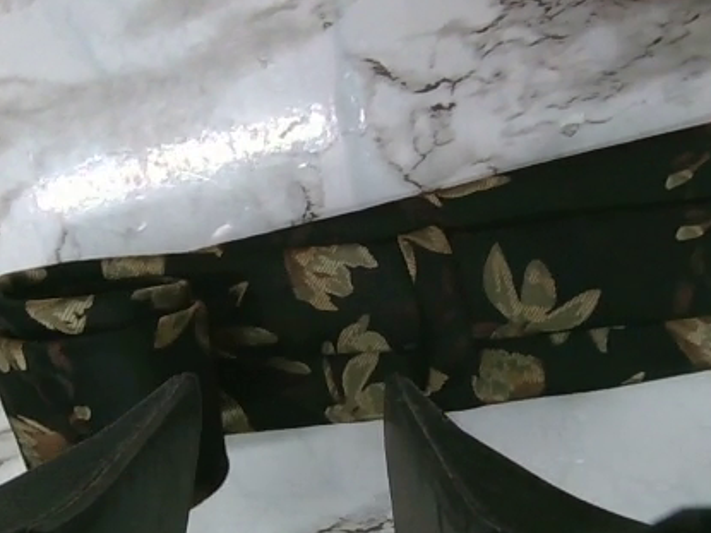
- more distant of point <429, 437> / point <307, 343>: point <307, 343>
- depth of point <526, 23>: 20 centimeters
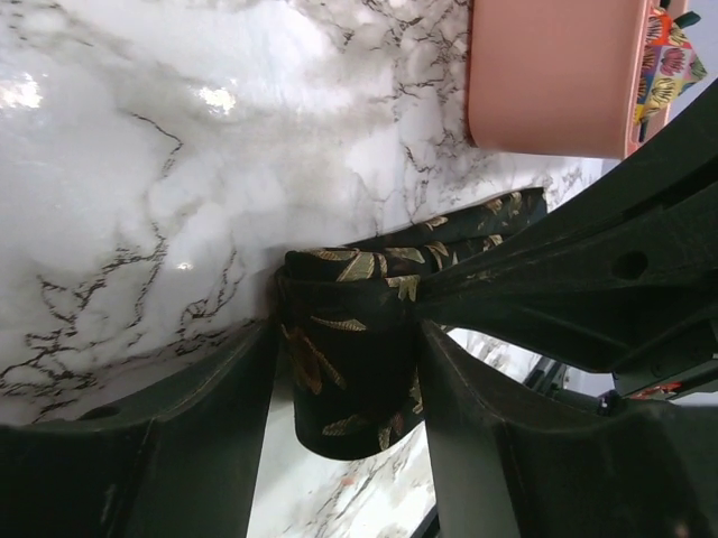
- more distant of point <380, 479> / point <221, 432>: point <380, 479>
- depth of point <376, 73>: 18 centimeters
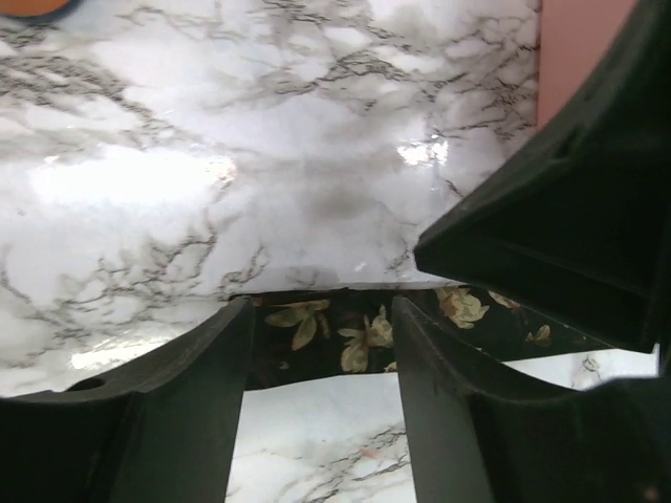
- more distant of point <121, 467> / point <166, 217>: point <166, 217>
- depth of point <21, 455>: 5 centimeters
